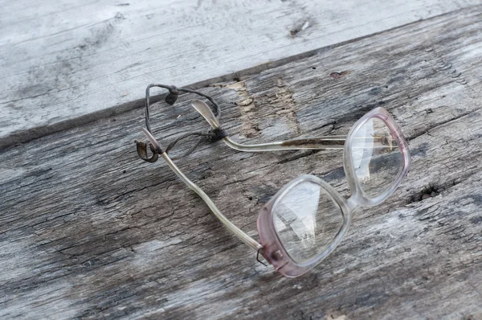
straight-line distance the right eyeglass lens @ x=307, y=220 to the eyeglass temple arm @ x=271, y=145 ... 77 millimeters
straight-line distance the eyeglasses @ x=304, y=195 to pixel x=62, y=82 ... 249 millimeters
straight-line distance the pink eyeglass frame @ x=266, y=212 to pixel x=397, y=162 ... 126 millimeters
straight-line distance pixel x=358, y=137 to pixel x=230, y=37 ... 188 millimeters
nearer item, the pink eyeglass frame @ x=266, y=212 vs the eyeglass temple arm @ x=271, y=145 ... the pink eyeglass frame
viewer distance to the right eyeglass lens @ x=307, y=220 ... 541 millimeters
